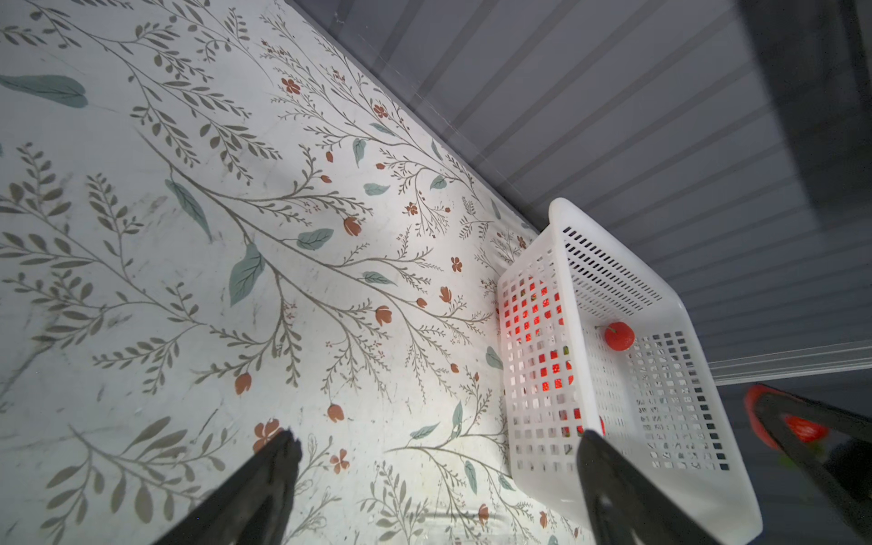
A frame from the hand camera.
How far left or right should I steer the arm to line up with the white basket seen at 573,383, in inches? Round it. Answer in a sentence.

To line the gripper up with the white basket seen at 573,383, it needs to move 4 inches to the right.

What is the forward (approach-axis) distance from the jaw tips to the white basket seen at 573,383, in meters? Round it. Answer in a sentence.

The remaining forward travel before the fingers are even with the white basket seen at 573,383 is 0.10 meters.

